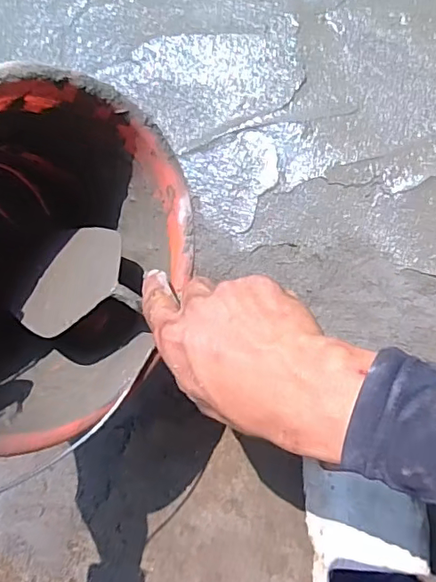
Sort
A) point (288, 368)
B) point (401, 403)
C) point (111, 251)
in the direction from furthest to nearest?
point (111, 251), point (288, 368), point (401, 403)

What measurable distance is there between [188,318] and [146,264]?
5.32 inches

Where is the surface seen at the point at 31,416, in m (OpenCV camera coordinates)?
(-0.128, 0.086, 0.387)

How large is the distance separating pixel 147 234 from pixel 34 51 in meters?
0.417

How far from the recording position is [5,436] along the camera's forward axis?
1.183 ft

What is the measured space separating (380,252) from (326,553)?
0.332 m

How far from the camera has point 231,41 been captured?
65.3cm

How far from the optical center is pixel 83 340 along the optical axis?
45.7 centimetres

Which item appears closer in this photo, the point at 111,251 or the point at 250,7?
the point at 111,251

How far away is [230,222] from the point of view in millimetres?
636

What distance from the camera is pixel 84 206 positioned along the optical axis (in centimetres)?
48.0

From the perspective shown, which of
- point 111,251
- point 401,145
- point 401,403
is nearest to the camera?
point 401,403

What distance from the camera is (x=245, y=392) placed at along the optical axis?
11.38 inches

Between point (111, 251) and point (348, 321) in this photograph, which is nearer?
point (111, 251)

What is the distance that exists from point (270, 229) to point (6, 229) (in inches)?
11.57

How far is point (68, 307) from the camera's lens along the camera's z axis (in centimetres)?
38.6

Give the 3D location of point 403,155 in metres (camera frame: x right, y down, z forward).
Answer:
(0.230, -0.168, 0.611)

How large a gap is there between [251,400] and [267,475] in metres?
0.365

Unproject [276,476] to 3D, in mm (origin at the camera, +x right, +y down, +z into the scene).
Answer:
(69, 209, 614)

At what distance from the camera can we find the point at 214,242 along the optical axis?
0.638m

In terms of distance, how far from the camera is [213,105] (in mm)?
648

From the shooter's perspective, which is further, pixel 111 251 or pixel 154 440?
pixel 154 440

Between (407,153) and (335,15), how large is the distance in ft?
0.693
